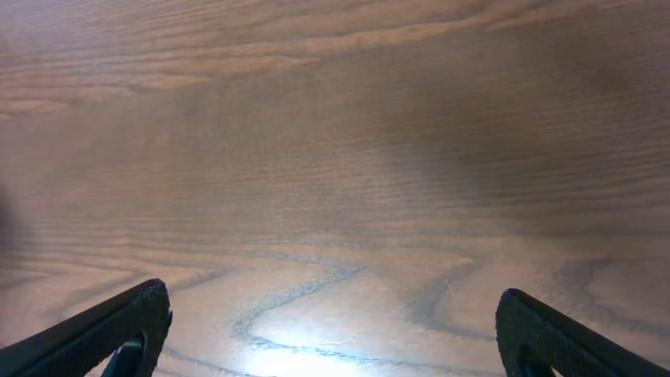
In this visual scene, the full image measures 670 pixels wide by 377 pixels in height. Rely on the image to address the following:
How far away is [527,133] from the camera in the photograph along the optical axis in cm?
24.4

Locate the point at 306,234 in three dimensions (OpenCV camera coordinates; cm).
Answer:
(-2.0, 3.7, 27.1)

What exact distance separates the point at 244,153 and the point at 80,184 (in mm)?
187

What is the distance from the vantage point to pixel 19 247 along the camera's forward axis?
34.8 centimetres

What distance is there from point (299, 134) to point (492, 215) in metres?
0.16

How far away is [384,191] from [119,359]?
20.8 centimetres

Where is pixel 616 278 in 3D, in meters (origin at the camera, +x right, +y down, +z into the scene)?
(0.180, 0.057, 0.212)

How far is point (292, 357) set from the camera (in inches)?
9.99

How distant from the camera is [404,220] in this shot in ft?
0.83

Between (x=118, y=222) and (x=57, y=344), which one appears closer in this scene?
(x=57, y=344)

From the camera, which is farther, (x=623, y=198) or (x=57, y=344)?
(x=623, y=198)

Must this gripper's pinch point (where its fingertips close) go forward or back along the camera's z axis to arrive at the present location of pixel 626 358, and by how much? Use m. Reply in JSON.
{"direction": "back", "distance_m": 0.037}

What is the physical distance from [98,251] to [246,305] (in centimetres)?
16.4

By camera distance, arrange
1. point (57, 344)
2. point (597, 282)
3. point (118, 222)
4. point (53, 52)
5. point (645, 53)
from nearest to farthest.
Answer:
point (57, 344), point (597, 282), point (645, 53), point (118, 222), point (53, 52)

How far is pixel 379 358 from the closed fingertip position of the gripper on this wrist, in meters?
0.17

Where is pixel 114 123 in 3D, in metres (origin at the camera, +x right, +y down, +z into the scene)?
(-0.225, -0.066, 0.349)

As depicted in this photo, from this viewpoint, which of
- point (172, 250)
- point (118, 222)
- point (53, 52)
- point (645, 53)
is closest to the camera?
point (645, 53)

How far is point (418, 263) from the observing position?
0.24 meters

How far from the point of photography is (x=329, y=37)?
30.4 centimetres

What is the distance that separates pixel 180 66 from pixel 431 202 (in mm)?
278

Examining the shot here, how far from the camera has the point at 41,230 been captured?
1.131 ft

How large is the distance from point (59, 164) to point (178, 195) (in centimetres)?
16.0

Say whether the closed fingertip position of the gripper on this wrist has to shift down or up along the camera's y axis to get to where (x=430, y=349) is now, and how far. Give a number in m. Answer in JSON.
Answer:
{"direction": "down", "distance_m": 0.076}

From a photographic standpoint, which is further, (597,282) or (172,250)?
(172,250)

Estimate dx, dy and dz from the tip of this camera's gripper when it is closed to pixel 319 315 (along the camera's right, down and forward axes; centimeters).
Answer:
(-0.9, 6.2, 16.0)

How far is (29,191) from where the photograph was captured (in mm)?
361

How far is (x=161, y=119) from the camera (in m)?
0.33
